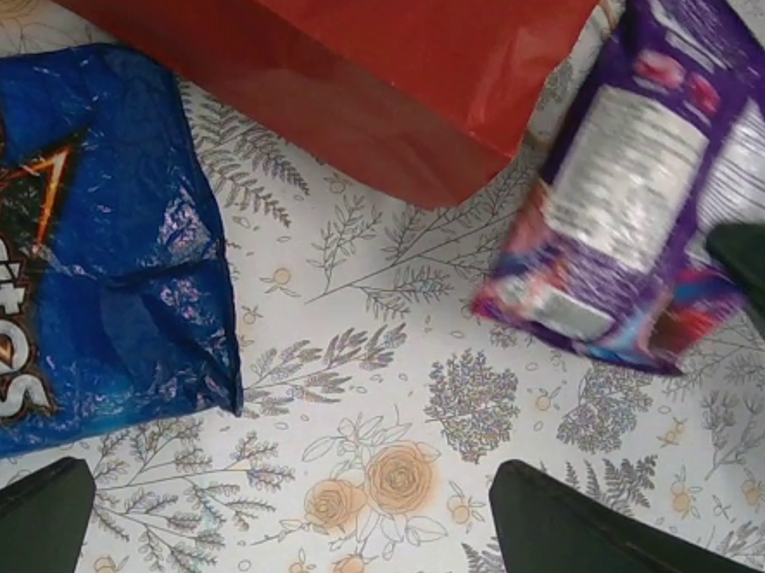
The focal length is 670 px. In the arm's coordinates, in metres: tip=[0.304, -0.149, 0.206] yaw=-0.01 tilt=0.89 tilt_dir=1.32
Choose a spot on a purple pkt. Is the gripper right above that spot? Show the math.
Purple pkt: pixel (684, 132)
Going straight down, the gripper lands at: (189, 418)
Error right in the picture ≈ 0.182 m
Error up in the picture ≈ 0.119 m
Picture right, in the arm's axes = (cos(yaw), sin(yaw)) = (cos(-0.01), sin(-0.01)) = (1.000, -0.010)
Picture up, in the arm's axes = (-sin(yaw), cos(yaw)) = (0.010, 1.000)
Move = error right × picture right + error up × picture up = 0.182 × (1.000, -0.010) + 0.119 × (0.010, 1.000) = (0.183, 0.117) m
Target = tip + move = (0.304, -0.149) + (0.183, 0.117) = (0.487, -0.032) m
Distance to move = √(0.183² + 0.117²) = 0.217 m
Lined up (within 0.02 m)? 0.217 ≥ 0.02, so no
